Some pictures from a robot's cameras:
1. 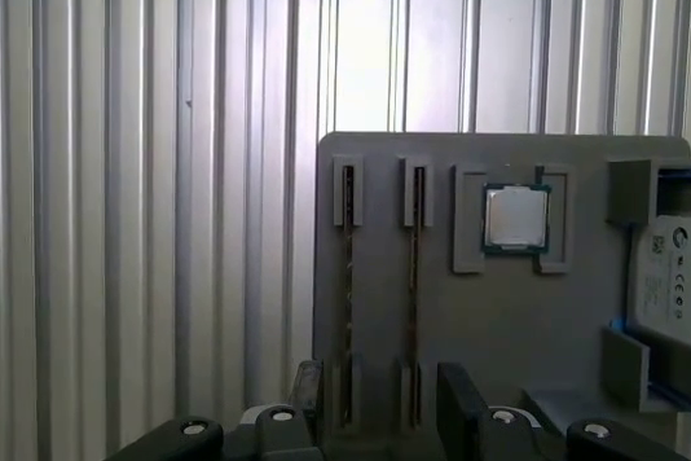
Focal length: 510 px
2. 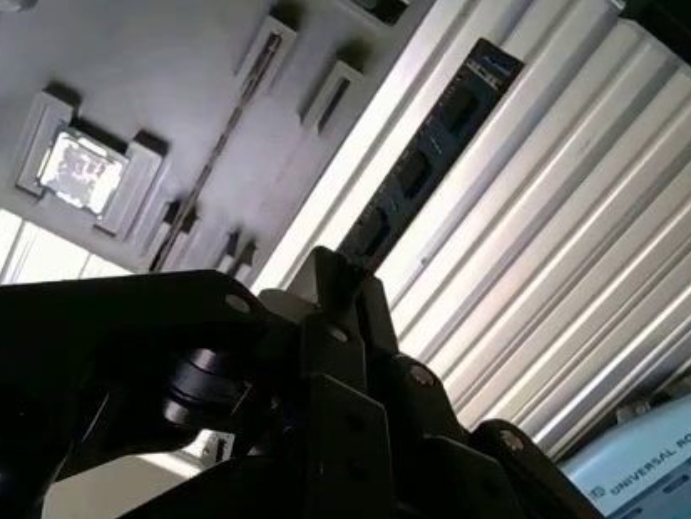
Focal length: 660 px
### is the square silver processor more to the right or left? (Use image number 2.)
Left

